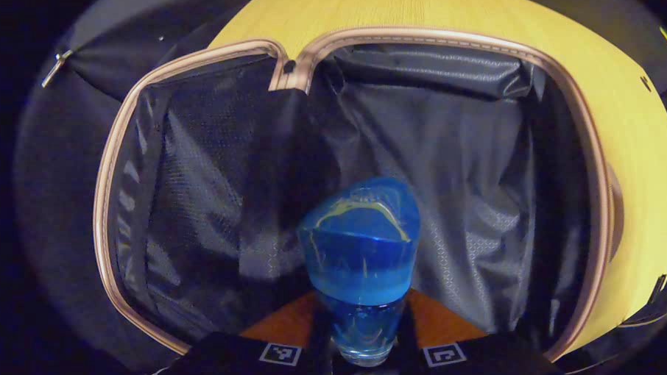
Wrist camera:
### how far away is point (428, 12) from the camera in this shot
9.4 in

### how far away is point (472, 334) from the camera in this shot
2.6 in

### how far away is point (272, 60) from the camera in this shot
6.4 in

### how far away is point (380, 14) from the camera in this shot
9.9 in

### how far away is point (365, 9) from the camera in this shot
10.1 in

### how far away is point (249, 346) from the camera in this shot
2.6 in

